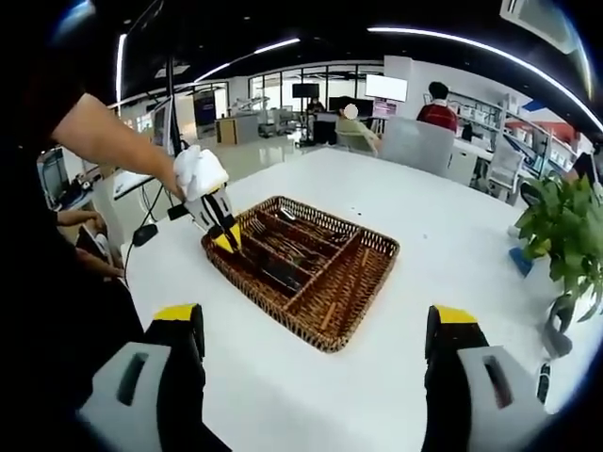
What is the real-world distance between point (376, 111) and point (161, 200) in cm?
371.2

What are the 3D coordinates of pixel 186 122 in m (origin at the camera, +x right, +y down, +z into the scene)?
(-4.029, -3.125, 4.832)

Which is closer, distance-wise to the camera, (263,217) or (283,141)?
(263,217)

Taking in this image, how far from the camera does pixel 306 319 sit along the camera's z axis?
0.293 m

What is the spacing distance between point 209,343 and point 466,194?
105.4 cm

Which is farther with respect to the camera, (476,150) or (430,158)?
(476,150)

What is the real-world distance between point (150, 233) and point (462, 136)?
5.628 metres

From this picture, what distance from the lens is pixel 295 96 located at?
3774 millimetres

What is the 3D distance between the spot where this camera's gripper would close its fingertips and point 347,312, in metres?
0.207

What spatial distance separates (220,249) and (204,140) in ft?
22.067

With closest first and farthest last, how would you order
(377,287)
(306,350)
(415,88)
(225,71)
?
(306,350)
(377,287)
(415,88)
(225,71)

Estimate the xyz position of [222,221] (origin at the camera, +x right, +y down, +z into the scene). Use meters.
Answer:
(-0.164, 0.002, 0.338)

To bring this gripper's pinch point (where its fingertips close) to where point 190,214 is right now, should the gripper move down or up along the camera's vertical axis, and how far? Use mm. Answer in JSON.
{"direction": "up", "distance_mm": 66}

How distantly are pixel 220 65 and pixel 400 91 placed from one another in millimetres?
5121

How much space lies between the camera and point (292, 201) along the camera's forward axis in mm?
517

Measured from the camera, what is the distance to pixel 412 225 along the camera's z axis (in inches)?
20.41

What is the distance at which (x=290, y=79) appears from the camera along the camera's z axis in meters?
5.281

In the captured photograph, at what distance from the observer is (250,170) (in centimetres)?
318.1

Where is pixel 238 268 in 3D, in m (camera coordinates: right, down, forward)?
(-0.151, 0.099, 0.381)

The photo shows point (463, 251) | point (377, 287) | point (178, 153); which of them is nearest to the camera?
point (377, 287)

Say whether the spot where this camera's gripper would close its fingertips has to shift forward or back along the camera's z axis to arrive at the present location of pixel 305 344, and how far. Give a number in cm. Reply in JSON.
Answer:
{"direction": "forward", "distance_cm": 13.7}

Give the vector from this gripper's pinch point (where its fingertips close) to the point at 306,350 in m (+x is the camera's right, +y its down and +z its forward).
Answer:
(-0.020, 0.142, 0.128)

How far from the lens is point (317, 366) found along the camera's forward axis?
0.233m

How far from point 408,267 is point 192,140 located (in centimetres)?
681.7

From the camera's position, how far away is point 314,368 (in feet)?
0.758

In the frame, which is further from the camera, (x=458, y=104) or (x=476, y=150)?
(x=458, y=104)

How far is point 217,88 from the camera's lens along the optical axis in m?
5.078
